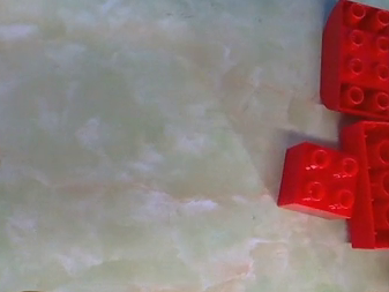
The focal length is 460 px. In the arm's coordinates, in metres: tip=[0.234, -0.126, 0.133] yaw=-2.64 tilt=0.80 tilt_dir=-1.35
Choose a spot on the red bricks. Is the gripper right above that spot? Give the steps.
Red bricks: pixel (386, 151)
Where the gripper would land: (129, 270)
Error right in the picture ~ 0.128 m
Error up in the picture ~ 0.061 m
Picture right, in the arm's axes = (cos(yaw), sin(yaw)) = (cos(-2.64), sin(-2.64)) = (-0.877, -0.481)
Picture up, in the arm's axes = (-sin(yaw), cos(yaw)) = (0.481, -0.877)
Move = error right * picture right + error up * picture up = 0.128 * (-0.877, -0.481) + 0.061 * (0.481, -0.877) = (-0.083, -0.115) m
New position = tip + move = (0.234, -0.126) + (-0.083, -0.115) = (0.151, -0.241) m
Distance to move = sqrt((-0.083)**2 + (-0.115)**2) = 0.142 m
Lined up (within 0.02 m)? 0.142 >= 0.02, so no
